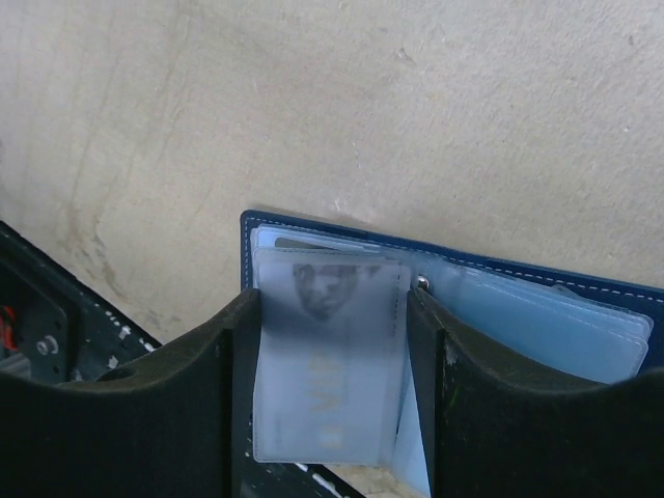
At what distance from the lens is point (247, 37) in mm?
156

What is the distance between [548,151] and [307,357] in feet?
0.35

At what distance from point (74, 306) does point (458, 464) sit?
0.27 meters

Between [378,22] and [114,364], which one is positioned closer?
[378,22]

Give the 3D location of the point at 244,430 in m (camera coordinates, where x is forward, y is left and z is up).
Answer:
(0.115, 0.027, -0.050)

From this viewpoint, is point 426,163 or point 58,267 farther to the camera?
point 58,267

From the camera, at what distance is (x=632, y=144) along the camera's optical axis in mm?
111

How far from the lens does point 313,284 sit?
0.480ft

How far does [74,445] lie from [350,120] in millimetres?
127

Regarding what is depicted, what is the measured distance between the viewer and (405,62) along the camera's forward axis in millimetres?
133

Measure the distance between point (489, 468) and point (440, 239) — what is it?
0.281ft

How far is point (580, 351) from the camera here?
12.5cm

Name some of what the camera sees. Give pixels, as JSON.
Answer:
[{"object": "clear card sleeve", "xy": [327, 357]}]

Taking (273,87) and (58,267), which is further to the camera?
(58,267)

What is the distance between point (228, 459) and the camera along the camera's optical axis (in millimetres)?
97

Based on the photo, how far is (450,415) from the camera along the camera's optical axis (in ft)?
0.30

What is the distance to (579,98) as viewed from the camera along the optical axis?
0.11 meters

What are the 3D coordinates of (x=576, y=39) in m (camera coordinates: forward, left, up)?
(0.111, -0.065, 0.059)
